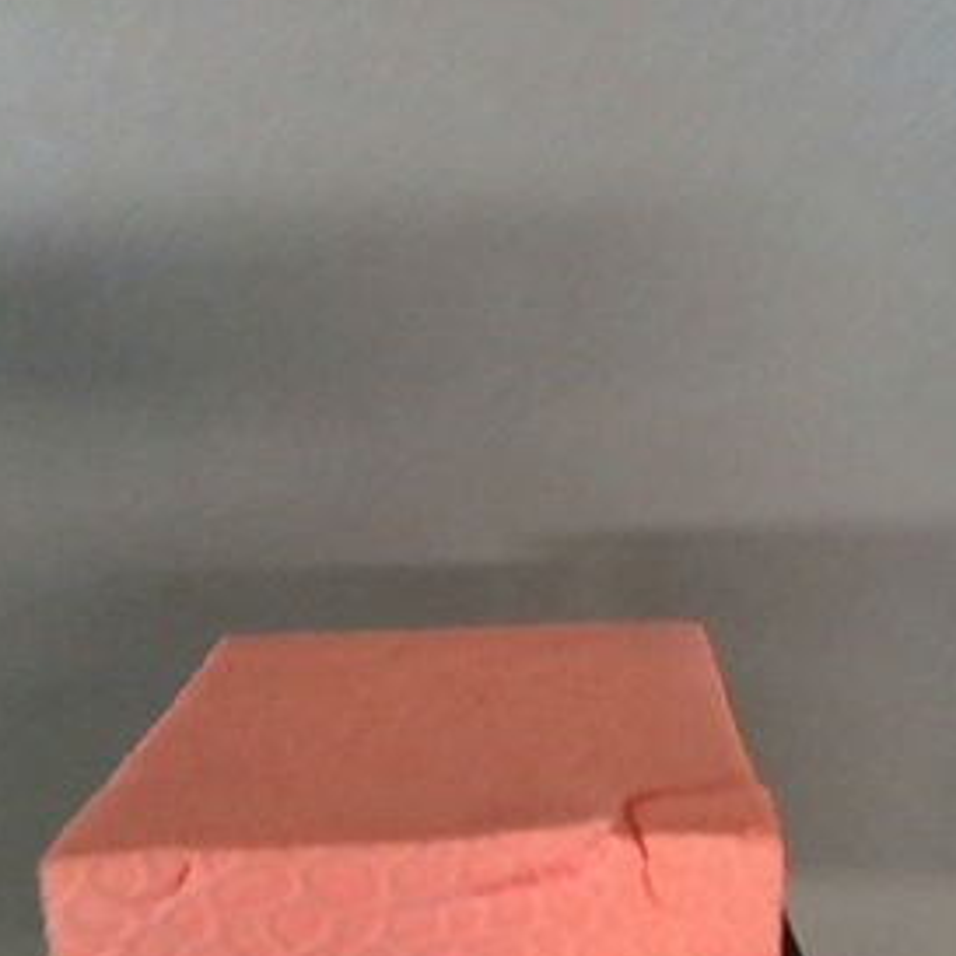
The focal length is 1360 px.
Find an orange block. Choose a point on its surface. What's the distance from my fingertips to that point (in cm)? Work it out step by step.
Where the fingertips would meet: pixel (458, 891), depth: about 16.4 cm
Orange block: pixel (418, 908), depth: about 10.5 cm
Ahead = object depth - fingertip depth = 10.5 - 16.4 = -5.9 cm
Right of the fingertips: about 0.1 cm
Down from the fingertips: about -2.0 cm
Total distance = sqrt(ahead^2 + right^2 + down^2) = sqrt((-5.9)^2 + 0.1^2 + (-2.0)^2) = 6.2 cm
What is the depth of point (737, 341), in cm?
21.0
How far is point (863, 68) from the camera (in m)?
0.20
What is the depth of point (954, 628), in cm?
21.4
